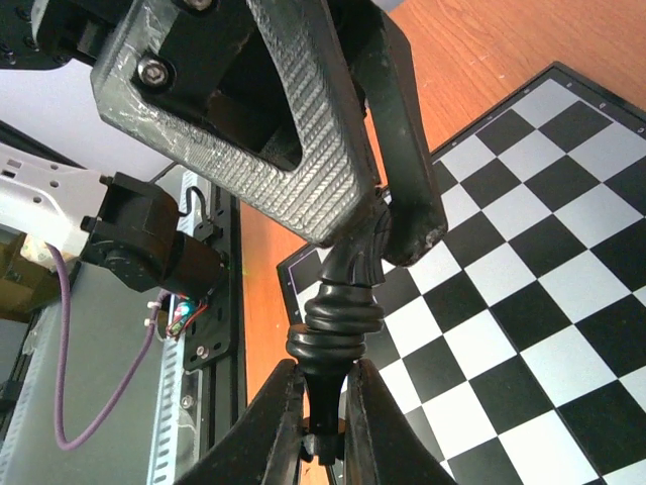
Distance of point (629, 425) from the lens?
7.1 inches
What is the depth value of point (502, 18)?
14.6 inches
What's the range from the camera to point (338, 448)?
3.3 inches
Point (72, 320) is less than 40 inches from camera, true?
Yes
What's the camera depth reading for point (566, 317)?
8.4 inches
Measure the straight-line distance from point (16, 124) to point (470, 403).
28.3 inches
How far away from the viewer does point (470, 403) sit?
8.7 inches
